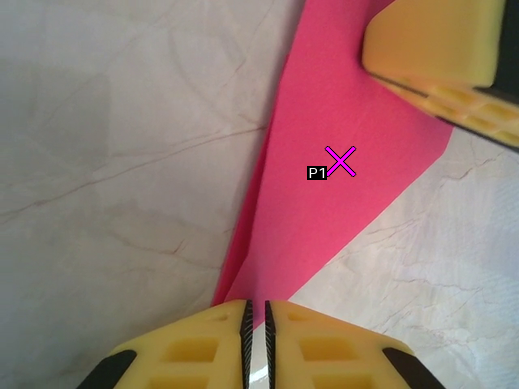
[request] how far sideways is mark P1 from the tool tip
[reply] right: 2.8 cm
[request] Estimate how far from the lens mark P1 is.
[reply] 10.5 cm
